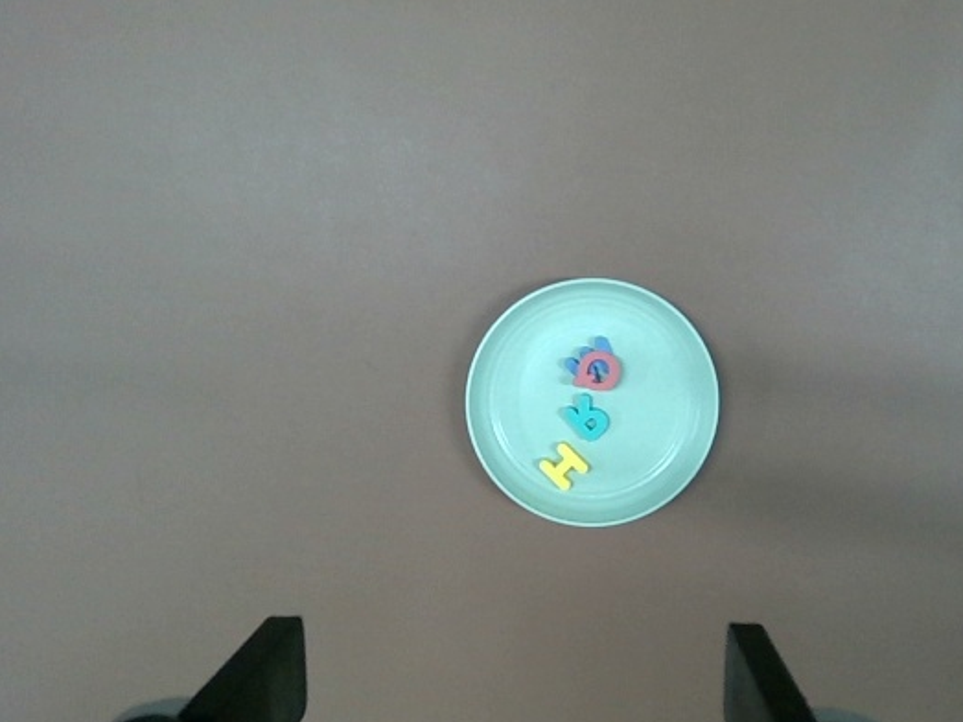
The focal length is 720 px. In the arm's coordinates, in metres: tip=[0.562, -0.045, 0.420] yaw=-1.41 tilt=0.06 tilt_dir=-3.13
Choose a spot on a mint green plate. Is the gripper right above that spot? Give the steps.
Mint green plate: at (652, 450)
Spot straight below the gripper: (554, 391)
Offset right in the image ≈ 0.080 m
Offset up in the image ≈ -0.049 m
Image right, in the arm's axes = (cos(yaw), sin(yaw)) = (cos(-1.41), sin(-1.41)) = (0.160, -0.987)
Image up, in the arm's axes = (-sin(yaw), cos(yaw)) = (0.987, 0.160)
Move = offset right × image right + offset up × image up = 0.080 × (0.160, -0.987) + (-0.049) × (0.987, 0.160) = (-0.036, -0.087) m
Target = tip + move = (0.562, -0.045) + (-0.036, -0.087) = (0.526, -0.132) m
Length of the move = √((-0.036)² + (-0.087)²) = 0.094 m
Lined up (within 0.02 m)? 0.094 ≥ 0.02, so no
